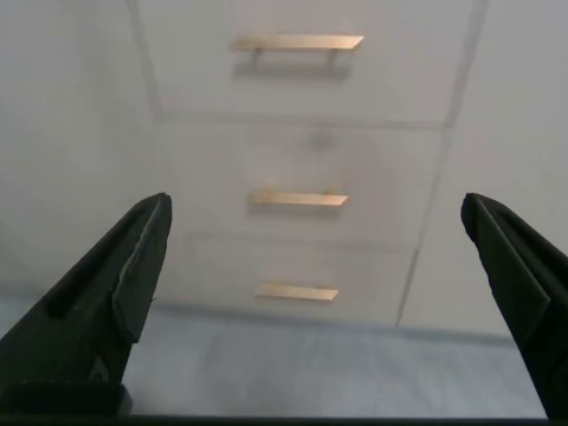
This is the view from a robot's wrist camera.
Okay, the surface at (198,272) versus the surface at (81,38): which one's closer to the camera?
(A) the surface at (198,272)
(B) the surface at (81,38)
(B) the surface at (81,38)
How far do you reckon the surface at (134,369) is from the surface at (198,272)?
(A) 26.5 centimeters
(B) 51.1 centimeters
(A) 26.5 centimeters
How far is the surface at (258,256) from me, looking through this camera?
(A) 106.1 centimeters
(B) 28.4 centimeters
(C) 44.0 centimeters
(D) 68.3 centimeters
(D) 68.3 centimeters
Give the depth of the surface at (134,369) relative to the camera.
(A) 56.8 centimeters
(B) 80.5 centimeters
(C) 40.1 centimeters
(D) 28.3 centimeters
(B) 80.5 centimeters
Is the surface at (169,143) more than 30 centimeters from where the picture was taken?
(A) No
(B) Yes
(B) Yes
